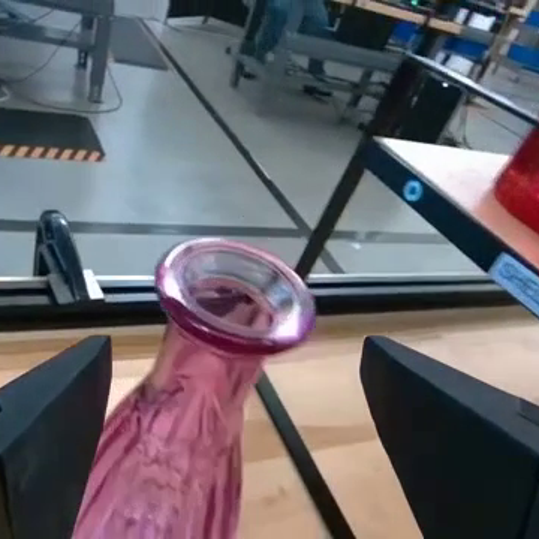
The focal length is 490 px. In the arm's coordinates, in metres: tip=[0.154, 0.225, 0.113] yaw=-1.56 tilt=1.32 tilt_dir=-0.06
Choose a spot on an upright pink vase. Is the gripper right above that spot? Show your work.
Upright pink vase: pixel (189, 404)
Spot straight below the gripper: (244, 358)
Error right in the picture: about -0.010 m
Error up in the picture: about -0.009 m
Picture right, in the arm's axes = (cos(yaw), sin(yaw)) = (cos(-1.56), sin(-1.56)) = (0.011, -1.000)
Picture up, in the arm's axes = (-sin(yaw), cos(yaw)) = (1.000, 0.011)
Move = error right * picture right + error up * picture up = -0.010 * (0.011, -1.000) + (-0.009) * (1.000, 0.011) = (-0.009, 0.010) m
Goal = tip + move = (0.154, 0.225) + (-0.009, 0.010) = (0.145, 0.235) m
Distance to move = sqrt((-0.009)^2 + 0.010^2) = 0.013 m
Lined up (within 0.02 m)? 0.013 < 0.02, so yes
